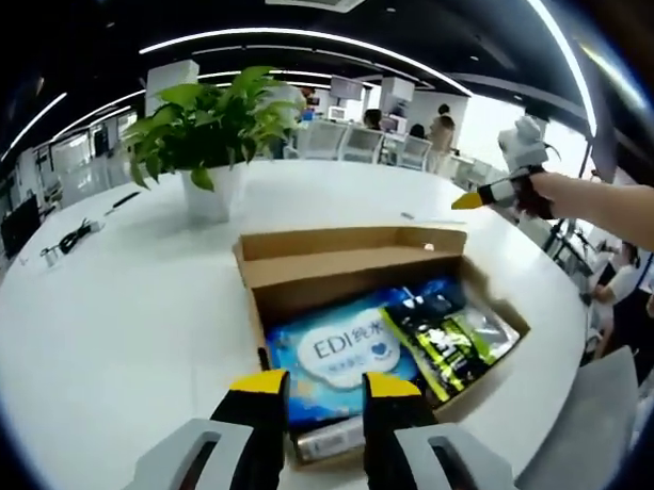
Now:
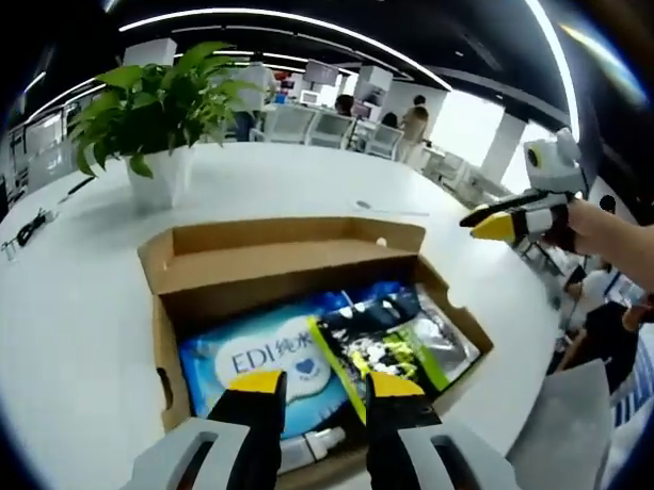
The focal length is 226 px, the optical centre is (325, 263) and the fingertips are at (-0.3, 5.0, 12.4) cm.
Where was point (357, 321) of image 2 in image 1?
[419, 310]
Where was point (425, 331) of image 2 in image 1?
[473, 318]
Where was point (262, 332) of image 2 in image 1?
[340, 322]
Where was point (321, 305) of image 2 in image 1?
[387, 298]
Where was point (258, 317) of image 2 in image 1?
[335, 310]
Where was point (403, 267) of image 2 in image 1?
[450, 267]
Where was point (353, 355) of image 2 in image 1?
[419, 337]
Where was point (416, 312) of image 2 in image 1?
[464, 303]
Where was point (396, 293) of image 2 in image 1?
[446, 288]
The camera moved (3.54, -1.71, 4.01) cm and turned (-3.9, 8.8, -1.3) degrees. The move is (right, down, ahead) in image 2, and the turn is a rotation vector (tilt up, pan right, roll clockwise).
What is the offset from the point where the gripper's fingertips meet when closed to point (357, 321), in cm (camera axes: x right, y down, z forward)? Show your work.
Same point in image 1: (419, 310)
Lens distortion: too large to triangulate
Estimated depth ~ 20.7 cm
Right of the camera = (x - centre x) * depth / focal length = (357 - 325) * 20.7 / 226 = 2.9 cm
Down from the camera = (y - centre y) * depth / focal length = (321 - 263) * 20.7 / 226 = 5.3 cm
From the fingertips = (right, down, depth) - fingertips = (2.9, 5.3, 20.7) - (-0.3, 5.0, 12.4) = (3.2, 0.3, 8.3) cm
Would the fingertips close on that exact spot? no
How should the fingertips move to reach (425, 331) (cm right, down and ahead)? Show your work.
Same point in image 1: (473, 318)
Lens distortion: too large to triangulate
Estimated depth ~ 21.0 cm
Right of the camera ~ 10.3 cm
Down from the camera ~ 7.0 cm
From the fingertips = (right, down, depth) - fingertips = (10.3, 7.0, 21.0) - (-0.3, 5.0, 12.4) = (10.6, 2.0, 8.6) cm
Would the fingertips close on that exact spot? no
